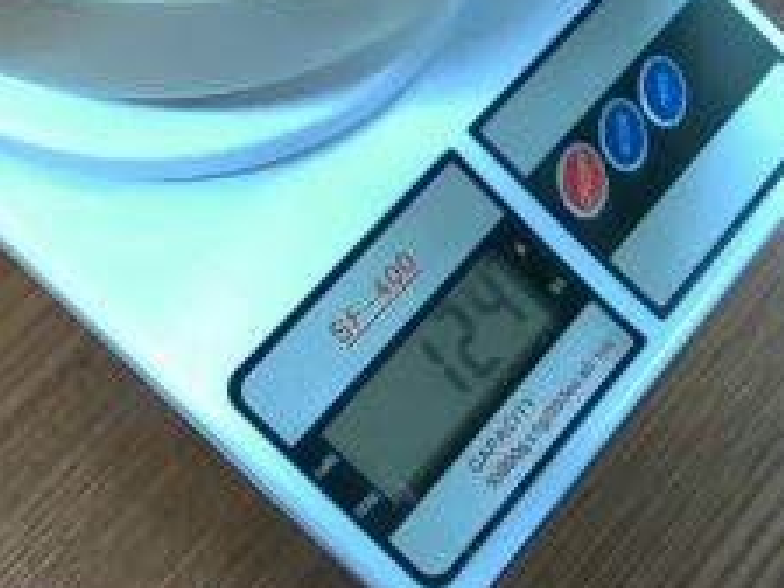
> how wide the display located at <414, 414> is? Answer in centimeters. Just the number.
2.2
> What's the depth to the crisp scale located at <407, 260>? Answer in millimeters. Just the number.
223
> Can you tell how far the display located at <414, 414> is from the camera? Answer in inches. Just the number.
8.6
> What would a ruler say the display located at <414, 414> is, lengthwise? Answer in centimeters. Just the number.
5.0
